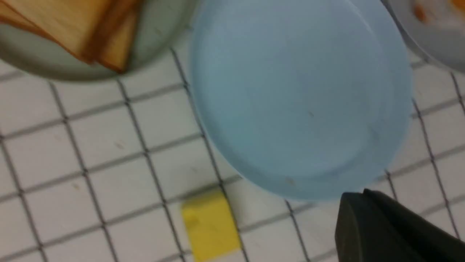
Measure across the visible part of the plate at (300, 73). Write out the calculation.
Actual span ≈ 18.7 cm
Edges: (193, 100), (410, 100)
Span in pixels = 410 − 193 = 217 px
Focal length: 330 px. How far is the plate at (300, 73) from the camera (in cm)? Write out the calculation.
Distance = focal length × actual span ÷ span in pixels = 330 × 18.7 ÷ 217 = 28.4 cm
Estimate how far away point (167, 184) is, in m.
0.266
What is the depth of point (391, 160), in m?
0.278
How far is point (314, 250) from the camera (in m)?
0.281
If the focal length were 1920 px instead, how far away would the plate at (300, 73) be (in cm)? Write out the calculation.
Distance = focal length × actual span ÷ span in pixels = 1920 × 18.7 ÷ 217 = 165.5 cm
